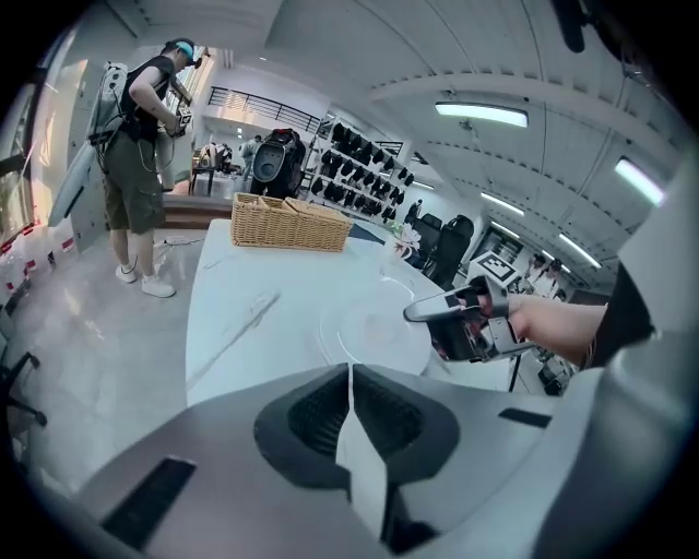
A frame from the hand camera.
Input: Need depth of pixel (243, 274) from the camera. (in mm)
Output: 246 millimeters.
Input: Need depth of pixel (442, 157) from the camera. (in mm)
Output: 3238 millimeters.
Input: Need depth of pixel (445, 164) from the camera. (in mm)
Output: 3479 millimeters.
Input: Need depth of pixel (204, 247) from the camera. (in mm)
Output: 260 millimeters.
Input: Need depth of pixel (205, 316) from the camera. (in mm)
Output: 159 millimeters.
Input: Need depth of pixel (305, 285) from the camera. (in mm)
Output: 287 millimeters.
